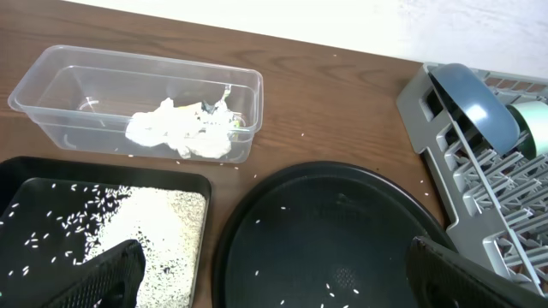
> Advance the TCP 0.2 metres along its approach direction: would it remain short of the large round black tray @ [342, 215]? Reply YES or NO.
YES
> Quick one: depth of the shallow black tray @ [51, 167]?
0.377 metres
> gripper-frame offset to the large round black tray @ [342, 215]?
right 0.103 metres, down 0.204 metres, forward 0.277 metres
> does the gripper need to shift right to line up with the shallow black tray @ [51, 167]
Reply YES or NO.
NO
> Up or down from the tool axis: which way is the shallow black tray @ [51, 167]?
down
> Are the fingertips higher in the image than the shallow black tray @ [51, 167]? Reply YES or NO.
NO
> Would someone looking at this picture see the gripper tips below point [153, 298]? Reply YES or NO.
NO
